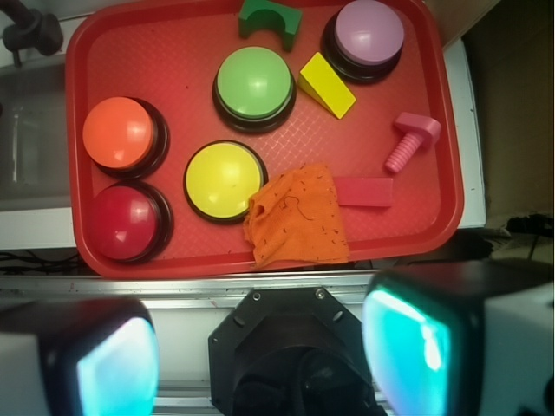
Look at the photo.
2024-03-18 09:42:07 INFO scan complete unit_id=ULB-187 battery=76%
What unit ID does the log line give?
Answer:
The unit ID is ULB-187.
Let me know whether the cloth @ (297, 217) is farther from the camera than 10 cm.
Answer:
Yes.
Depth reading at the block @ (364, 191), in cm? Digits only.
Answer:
28.9
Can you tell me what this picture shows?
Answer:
A red tray holds several round coloured buttons, some toy blocks, a pink toy bolt and an orange cloth, with parts of a gripper in view at the bottom.
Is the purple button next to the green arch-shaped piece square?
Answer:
No, the purple button is round.
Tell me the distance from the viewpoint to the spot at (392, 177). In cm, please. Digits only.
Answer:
30.6
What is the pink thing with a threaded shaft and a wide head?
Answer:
A toy bolt
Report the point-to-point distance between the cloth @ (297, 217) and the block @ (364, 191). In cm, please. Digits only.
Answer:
7.8
